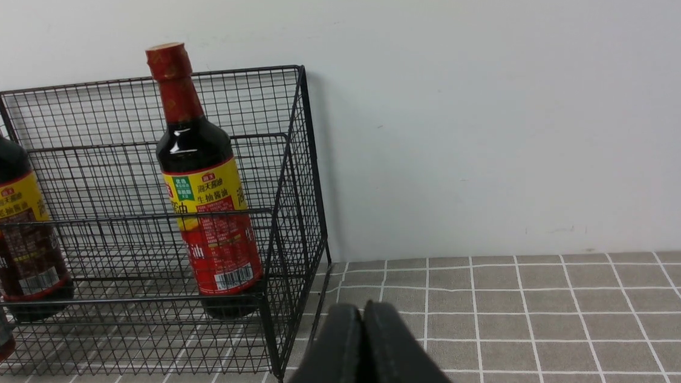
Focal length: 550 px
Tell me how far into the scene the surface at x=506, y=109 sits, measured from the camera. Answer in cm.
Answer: The depth is 56.0 cm.
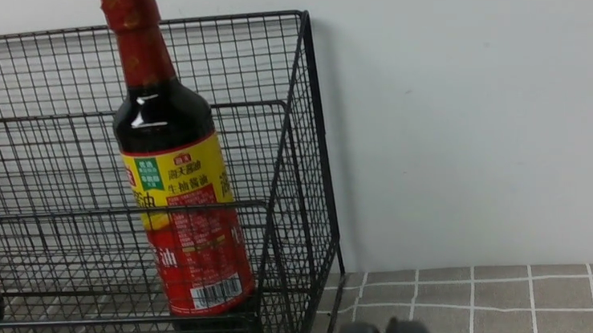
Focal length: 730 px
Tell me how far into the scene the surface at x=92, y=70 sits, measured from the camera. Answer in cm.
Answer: The depth is 63.4 cm.
